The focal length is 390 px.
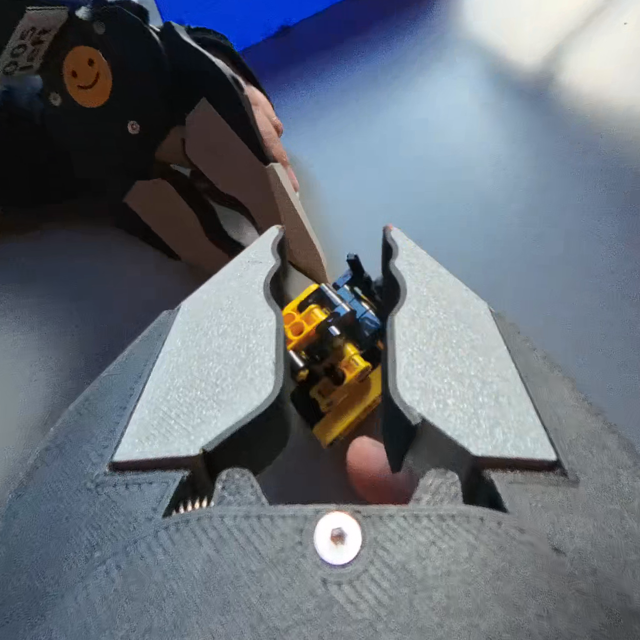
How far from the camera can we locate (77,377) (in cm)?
24.1

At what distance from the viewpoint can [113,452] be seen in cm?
6.9

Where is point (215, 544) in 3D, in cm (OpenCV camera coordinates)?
(-1.3, 2.7, 5.4)

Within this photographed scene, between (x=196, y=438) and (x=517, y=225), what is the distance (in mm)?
178

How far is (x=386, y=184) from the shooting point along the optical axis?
0.224 meters

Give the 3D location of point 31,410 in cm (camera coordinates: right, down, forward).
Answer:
(-16.4, 4.8, 24.1)

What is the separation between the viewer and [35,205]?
34.4cm

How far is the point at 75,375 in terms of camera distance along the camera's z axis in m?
0.243

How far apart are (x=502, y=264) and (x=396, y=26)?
0.800ft

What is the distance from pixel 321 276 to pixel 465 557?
0.146 metres

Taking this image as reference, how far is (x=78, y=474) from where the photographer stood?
0.217 feet

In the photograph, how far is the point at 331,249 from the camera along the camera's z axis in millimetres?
218

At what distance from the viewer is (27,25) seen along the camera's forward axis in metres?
0.138

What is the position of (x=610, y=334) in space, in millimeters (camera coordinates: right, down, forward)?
(116, 4, 153)

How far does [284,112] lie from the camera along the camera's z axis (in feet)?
0.950
